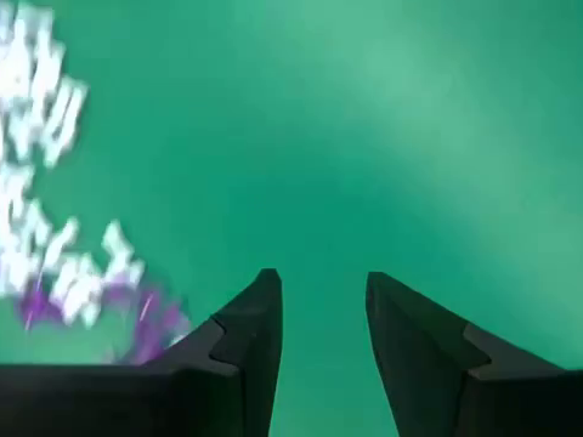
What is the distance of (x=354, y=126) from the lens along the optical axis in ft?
0.733

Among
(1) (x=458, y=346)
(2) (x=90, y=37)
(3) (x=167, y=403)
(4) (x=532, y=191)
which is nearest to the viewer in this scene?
(3) (x=167, y=403)

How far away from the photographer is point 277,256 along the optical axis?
9.34 inches

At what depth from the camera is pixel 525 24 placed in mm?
202

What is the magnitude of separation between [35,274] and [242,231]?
0.155 metres

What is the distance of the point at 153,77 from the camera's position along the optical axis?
0.246m

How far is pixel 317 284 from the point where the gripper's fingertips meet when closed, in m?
0.126

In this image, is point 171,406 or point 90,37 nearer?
point 171,406

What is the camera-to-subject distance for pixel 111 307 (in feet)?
0.861

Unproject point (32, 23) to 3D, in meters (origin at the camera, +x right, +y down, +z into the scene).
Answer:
(-0.174, -0.131, 0.261)

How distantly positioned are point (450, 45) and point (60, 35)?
0.803 feet

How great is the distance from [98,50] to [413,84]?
0.652 feet

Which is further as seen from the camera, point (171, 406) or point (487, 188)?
point (487, 188)

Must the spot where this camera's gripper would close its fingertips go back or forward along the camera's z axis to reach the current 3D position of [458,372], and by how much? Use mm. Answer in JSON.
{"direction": "back", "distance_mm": 50}

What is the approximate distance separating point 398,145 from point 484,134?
44 millimetres

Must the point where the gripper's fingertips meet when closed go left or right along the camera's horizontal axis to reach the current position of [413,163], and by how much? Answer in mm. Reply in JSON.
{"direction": "right", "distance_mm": 58}

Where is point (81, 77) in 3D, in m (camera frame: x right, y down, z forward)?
(-0.138, -0.093, 0.257)

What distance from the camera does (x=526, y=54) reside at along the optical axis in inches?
7.96

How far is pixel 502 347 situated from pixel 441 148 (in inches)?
6.62

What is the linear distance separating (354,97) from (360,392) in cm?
17.2

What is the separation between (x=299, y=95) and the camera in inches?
9.00

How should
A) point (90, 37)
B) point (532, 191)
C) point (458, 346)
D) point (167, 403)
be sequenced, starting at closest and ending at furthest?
point (167, 403), point (458, 346), point (532, 191), point (90, 37)

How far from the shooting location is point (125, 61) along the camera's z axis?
9.83 inches

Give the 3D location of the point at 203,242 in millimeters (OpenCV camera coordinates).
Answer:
(-55, 15, 246)

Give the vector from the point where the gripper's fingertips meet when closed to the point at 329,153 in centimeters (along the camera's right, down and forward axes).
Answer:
(1.2, -5.6, 11.8)

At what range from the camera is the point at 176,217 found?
24.9cm

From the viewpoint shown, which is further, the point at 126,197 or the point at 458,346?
the point at 126,197
